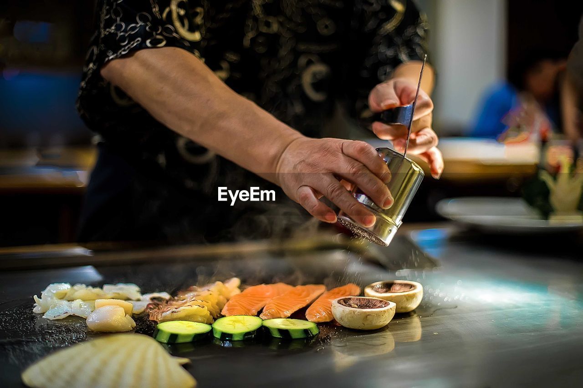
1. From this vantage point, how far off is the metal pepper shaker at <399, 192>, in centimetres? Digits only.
76.2
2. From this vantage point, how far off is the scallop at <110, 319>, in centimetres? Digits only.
73.1
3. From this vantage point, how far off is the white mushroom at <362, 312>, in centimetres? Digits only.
74.2
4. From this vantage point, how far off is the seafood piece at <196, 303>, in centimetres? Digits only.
77.5
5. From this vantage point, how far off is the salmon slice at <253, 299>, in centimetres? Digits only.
81.5
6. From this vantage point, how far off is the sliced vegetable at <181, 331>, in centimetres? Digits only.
70.9
